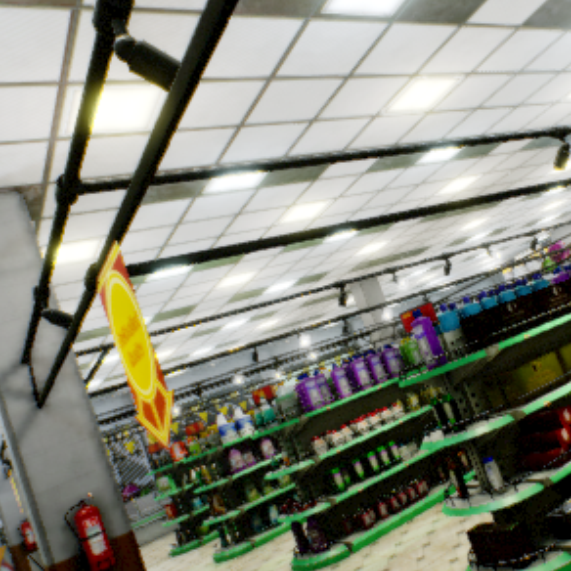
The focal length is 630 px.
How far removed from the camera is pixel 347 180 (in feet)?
31.7

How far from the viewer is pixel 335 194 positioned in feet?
33.3

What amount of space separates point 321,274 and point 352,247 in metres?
2.07

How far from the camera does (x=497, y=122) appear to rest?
9190mm

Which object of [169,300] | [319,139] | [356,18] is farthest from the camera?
[169,300]

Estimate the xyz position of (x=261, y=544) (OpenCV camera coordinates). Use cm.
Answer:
(-32, 466, 1158)

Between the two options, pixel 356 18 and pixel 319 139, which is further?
pixel 319 139

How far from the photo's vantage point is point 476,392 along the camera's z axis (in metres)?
5.55

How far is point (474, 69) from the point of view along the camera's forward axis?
7.14 m

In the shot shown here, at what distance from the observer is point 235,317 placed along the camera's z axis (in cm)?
1809

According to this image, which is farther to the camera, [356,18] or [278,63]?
[278,63]

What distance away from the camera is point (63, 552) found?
5.96 m

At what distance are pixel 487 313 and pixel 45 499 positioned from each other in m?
4.21

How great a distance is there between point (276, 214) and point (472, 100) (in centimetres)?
358

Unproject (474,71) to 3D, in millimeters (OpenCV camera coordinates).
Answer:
(2285, -2567, 7191)

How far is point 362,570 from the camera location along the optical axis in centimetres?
732

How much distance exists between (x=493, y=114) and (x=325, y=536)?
6414mm

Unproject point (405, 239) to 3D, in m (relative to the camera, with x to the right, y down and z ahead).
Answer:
(3.14, -1.17, 15.58)

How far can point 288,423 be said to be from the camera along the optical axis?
860 cm

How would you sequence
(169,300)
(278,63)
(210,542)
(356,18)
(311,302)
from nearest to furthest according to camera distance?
(356,18) → (278,63) → (169,300) → (210,542) → (311,302)

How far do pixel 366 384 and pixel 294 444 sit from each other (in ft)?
4.36

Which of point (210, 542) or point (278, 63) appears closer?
point (278, 63)

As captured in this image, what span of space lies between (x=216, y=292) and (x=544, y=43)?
893 cm
